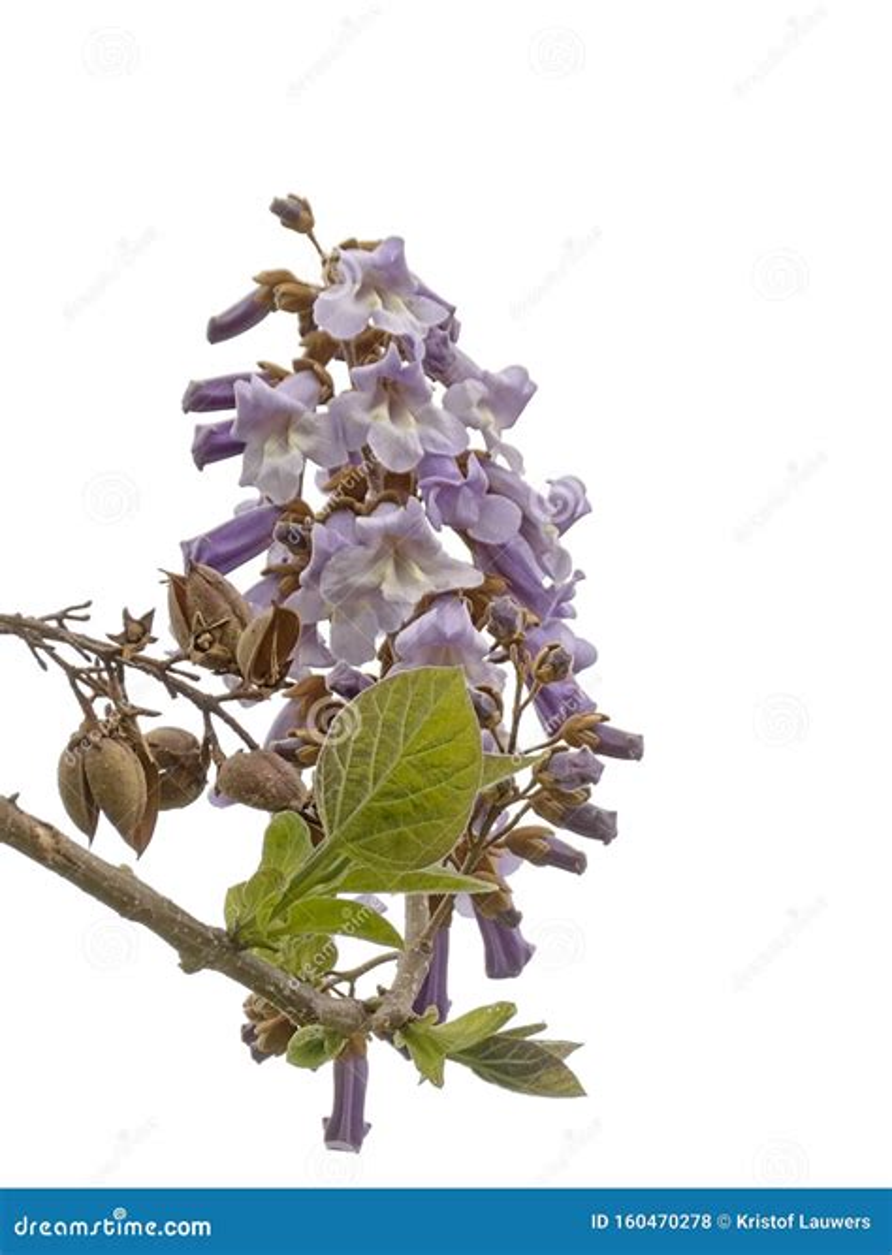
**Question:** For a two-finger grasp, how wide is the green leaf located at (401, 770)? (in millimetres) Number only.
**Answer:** 49

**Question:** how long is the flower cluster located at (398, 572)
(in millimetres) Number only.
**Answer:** 273

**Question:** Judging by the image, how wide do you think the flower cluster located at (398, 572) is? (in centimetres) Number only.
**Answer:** 14.4

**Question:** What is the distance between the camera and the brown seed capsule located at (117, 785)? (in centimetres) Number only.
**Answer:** 91.3

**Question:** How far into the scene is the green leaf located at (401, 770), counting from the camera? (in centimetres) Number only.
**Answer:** 90.6

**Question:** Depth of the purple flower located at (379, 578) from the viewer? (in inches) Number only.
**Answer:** 38.9

